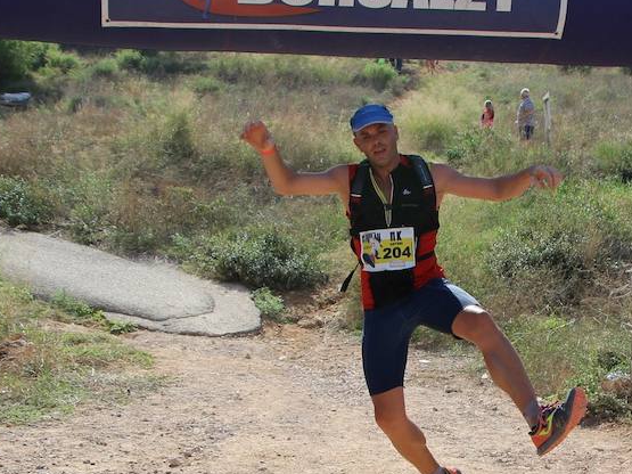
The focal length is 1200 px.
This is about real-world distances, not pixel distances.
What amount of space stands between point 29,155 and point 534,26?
1361 centimetres

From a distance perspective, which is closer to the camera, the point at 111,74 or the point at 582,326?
the point at 582,326

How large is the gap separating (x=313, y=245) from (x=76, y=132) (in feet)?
20.1

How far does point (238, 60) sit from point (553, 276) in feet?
65.8

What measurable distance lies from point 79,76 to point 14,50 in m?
2.81

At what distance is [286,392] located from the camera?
10.7 meters

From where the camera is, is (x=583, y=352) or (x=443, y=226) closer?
(x=583, y=352)

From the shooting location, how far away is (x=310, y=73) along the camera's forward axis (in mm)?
30920

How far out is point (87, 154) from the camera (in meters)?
19.0

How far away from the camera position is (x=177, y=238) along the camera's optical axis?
53.8 feet

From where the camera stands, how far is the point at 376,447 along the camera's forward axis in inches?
351

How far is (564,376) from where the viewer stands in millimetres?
10512

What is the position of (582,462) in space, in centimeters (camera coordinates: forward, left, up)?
(862, -196, -165)

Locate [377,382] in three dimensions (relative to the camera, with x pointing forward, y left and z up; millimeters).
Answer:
(5920, -304, -720)

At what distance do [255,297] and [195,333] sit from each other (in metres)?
1.62

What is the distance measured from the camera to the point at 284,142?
1972cm

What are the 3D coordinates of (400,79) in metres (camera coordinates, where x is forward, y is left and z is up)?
(32.85, -2.30, 4.24)

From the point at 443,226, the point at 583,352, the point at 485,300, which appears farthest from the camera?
the point at 443,226

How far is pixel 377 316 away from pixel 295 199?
12.2 m

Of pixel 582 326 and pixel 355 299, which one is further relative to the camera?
pixel 355 299

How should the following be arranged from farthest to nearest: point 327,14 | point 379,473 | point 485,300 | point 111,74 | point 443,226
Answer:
1. point 111,74
2. point 443,226
3. point 485,300
4. point 379,473
5. point 327,14

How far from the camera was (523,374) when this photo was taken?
5808 mm

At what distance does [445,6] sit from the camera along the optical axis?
5.97 metres
